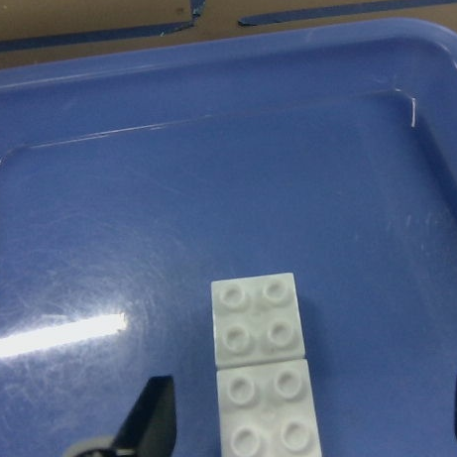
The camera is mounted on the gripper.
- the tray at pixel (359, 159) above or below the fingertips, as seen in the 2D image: Above
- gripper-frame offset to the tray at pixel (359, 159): Right by 2.8 cm / up by 7.9 cm / forward by 8.0 cm
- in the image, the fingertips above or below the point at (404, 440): Above
